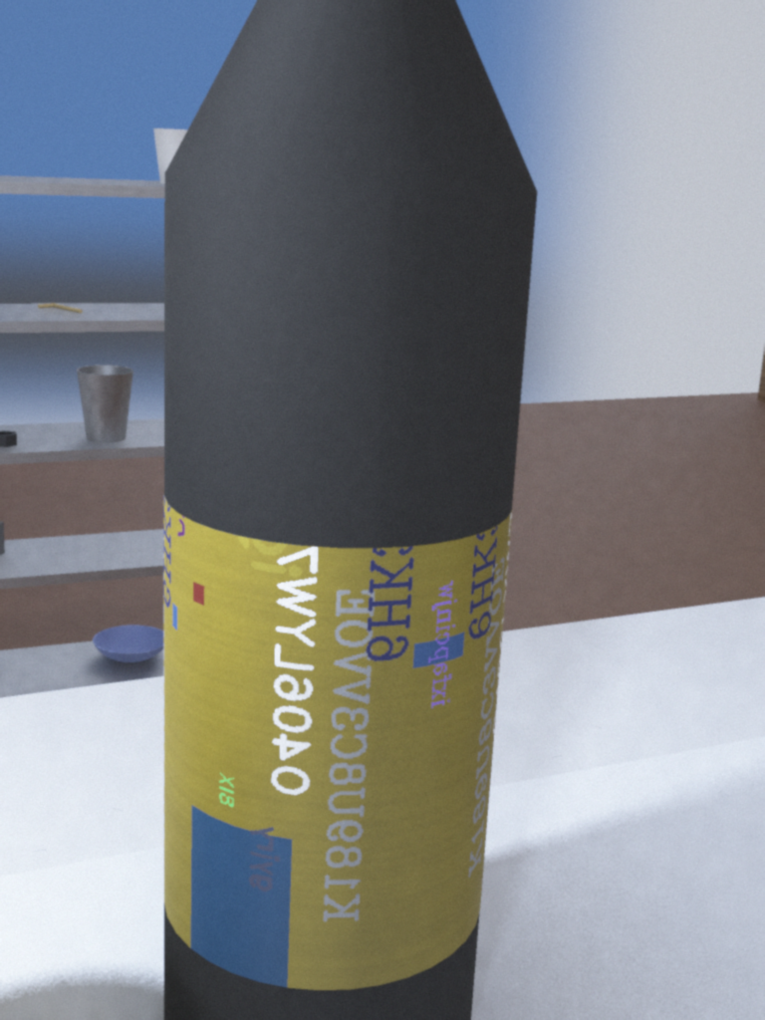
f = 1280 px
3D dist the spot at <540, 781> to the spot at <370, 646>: 240 mm.
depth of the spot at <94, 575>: 1970 mm.
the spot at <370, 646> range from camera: 292 mm.
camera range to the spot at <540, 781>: 510 mm.
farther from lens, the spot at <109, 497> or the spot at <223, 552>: The spot at <109, 497>.
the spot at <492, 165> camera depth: 278 mm.
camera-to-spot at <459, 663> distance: 306 mm.
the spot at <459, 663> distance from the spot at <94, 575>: 1728 mm.
